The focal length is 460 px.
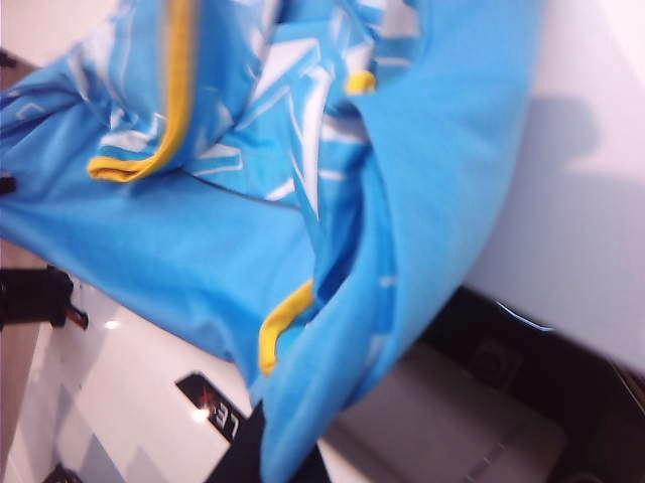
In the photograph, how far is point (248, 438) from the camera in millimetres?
83
